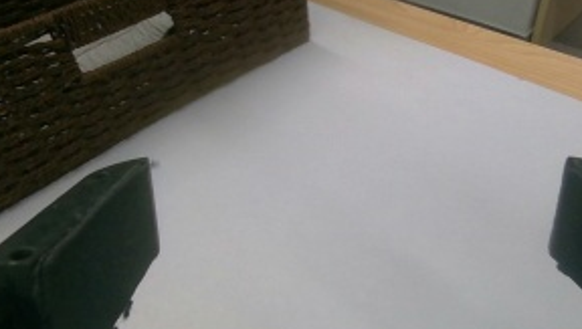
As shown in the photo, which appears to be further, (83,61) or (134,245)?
(83,61)

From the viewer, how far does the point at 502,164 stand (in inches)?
12.27

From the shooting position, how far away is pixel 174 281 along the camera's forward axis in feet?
0.914

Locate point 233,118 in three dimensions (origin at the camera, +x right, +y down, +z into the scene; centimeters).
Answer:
(-5.1, -4.1, 39.1)

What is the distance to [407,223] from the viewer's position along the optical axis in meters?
0.287

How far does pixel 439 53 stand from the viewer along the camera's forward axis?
0.425 meters

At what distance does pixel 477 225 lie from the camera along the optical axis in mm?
279

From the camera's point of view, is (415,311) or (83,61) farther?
(83,61)

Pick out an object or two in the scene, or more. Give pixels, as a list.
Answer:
- basket (81, 59)

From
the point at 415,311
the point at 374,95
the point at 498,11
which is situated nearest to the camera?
the point at 415,311

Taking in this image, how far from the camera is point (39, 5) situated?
51.3 centimetres

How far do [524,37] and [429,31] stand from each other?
1.157 metres

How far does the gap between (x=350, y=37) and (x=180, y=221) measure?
276mm

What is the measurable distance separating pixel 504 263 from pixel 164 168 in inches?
9.98

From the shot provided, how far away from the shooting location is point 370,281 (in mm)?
261

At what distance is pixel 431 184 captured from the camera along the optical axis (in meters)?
0.307

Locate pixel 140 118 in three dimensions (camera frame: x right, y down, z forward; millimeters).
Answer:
(-130, -40, 383)

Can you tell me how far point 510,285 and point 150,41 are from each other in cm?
35.1
